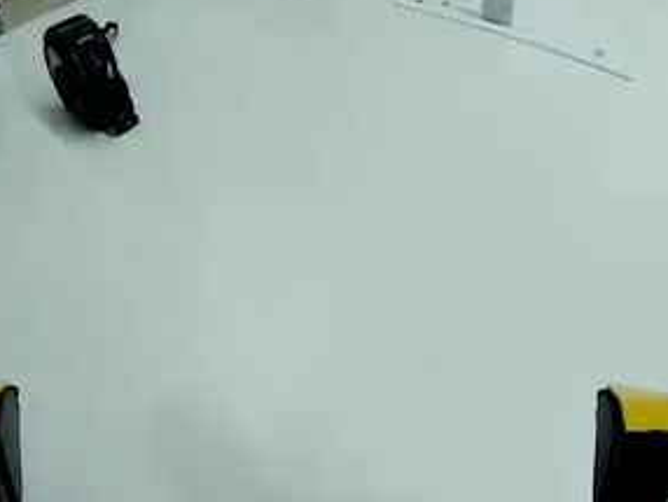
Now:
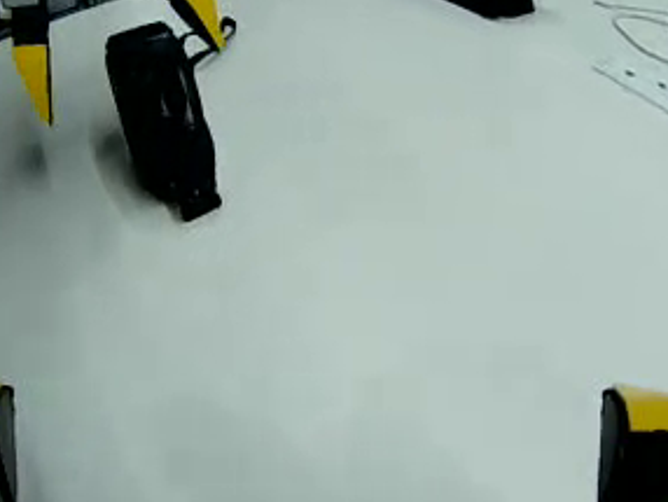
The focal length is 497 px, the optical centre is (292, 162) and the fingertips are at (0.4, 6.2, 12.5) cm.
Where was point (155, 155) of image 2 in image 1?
[88, 104]
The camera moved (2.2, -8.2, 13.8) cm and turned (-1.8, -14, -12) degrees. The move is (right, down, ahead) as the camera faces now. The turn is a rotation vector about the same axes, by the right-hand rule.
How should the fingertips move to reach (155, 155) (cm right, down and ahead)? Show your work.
Match in image 1: (88, 104)
Lens distortion: too large to triangulate
Depth by eye ≈ 26.5 cm
Right of the camera ≈ -7.5 cm
Down from the camera ≈ -0.4 cm
Offset = (right, down, depth) − fingertips = (-7.5, -0.4, 26.5) − (0.4, 6.2, 12.5) = (-7.9, -6.6, 14.0) cm
Would closing now pinch that exact spot? no
